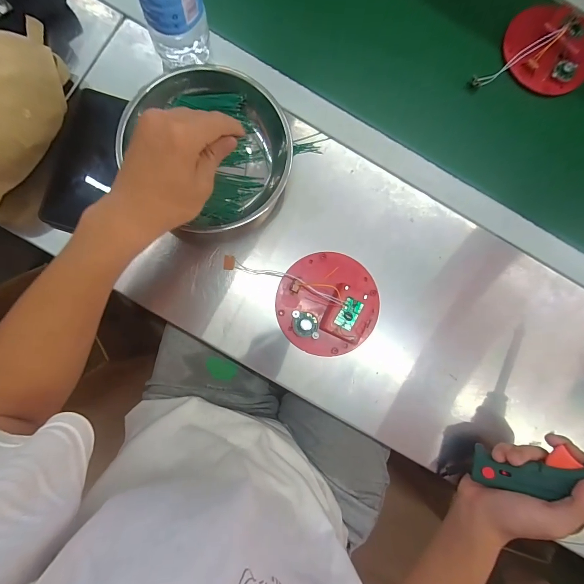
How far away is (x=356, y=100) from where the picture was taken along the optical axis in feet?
2.293

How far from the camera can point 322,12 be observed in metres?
0.619

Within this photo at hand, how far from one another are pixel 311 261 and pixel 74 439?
28.8 cm

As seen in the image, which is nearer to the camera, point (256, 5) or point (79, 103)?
point (79, 103)

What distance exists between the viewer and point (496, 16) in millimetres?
513

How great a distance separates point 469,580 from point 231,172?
0.525 metres

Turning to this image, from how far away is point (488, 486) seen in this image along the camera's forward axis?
34.1cm

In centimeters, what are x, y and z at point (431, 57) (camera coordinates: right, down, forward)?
(24.7, -41.3, 59.9)

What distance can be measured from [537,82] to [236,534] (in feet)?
2.041

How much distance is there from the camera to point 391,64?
25.13 inches

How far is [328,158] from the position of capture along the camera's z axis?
0.415 meters

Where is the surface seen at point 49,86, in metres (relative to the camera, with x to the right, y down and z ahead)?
(-0.253, -0.213, 0.342)

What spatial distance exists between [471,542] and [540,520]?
0.246 ft

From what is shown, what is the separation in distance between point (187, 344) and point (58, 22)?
1.424 feet

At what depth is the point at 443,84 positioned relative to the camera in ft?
2.006

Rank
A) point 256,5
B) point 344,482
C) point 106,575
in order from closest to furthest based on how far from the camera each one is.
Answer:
point 106,575, point 344,482, point 256,5

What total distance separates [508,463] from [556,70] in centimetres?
49.5

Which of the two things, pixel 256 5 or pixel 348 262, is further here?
pixel 256 5

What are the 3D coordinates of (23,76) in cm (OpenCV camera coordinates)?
(-26.2, -20.8, 32.0)

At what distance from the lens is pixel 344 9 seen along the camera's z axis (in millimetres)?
610

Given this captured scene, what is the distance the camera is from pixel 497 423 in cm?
42.3

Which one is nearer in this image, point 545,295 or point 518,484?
point 518,484

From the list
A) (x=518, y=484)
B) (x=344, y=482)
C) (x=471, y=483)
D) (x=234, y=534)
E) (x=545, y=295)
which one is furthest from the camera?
(x=344, y=482)
